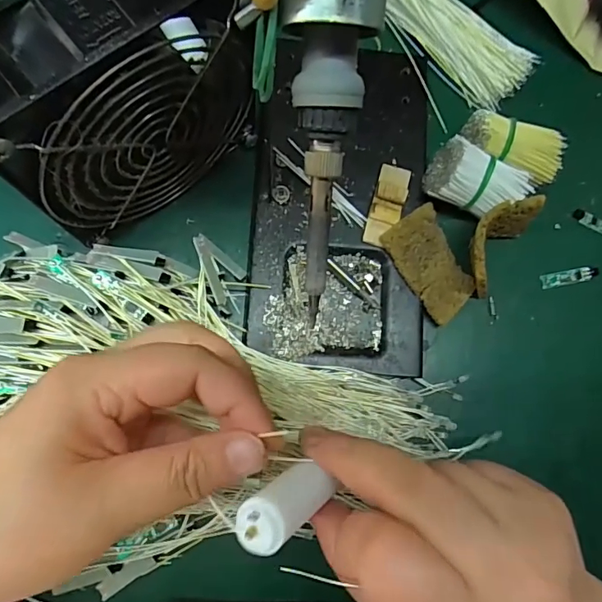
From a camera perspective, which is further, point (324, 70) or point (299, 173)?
point (299, 173)

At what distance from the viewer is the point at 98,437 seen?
0.149m

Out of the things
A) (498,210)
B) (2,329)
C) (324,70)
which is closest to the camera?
(324,70)

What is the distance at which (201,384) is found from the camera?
0.157 meters

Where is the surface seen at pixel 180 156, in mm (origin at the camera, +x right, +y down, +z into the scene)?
(-63, -75, 244)

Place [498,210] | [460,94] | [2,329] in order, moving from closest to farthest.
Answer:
[2,329], [498,210], [460,94]

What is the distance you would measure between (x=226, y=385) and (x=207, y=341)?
3.2 centimetres

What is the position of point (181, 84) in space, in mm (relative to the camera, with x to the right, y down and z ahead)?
(-50, -91, 197)

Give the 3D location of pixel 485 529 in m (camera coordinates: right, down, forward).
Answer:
(0.057, 0.071, 0.146)

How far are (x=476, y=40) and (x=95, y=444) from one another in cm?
31.2

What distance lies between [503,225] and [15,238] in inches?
10.93

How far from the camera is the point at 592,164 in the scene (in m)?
0.311

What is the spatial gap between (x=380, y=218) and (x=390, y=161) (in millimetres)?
39

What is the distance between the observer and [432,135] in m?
0.293

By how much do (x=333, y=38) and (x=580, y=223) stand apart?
0.768ft

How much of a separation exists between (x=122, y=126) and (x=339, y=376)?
161mm

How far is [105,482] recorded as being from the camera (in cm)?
14.2

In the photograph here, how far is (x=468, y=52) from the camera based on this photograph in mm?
298

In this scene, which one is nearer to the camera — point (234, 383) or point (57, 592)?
point (234, 383)

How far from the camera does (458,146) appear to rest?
0.264 m

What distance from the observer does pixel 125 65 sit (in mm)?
168

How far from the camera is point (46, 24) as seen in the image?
167 millimetres

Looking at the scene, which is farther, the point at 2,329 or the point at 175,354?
the point at 2,329
